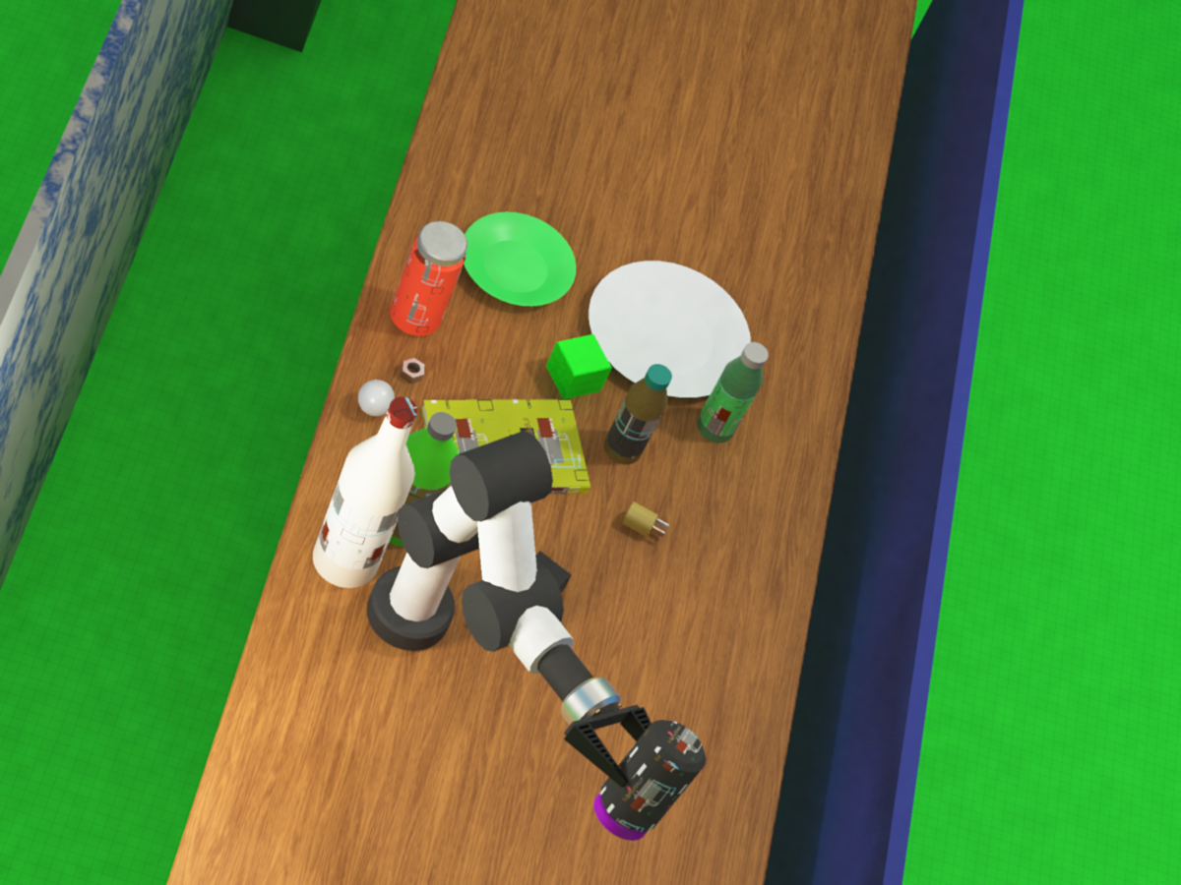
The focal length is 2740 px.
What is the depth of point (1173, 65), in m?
5.07
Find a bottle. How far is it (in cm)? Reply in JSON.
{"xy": [367, 501], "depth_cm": 294.8}
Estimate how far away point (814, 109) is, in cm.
372.7
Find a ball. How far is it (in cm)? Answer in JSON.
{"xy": [375, 397], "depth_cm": 320.0}
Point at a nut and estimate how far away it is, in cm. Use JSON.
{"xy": [411, 376], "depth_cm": 326.4}
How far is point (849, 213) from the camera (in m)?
3.63
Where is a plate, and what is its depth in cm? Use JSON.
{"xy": [667, 324], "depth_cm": 343.2}
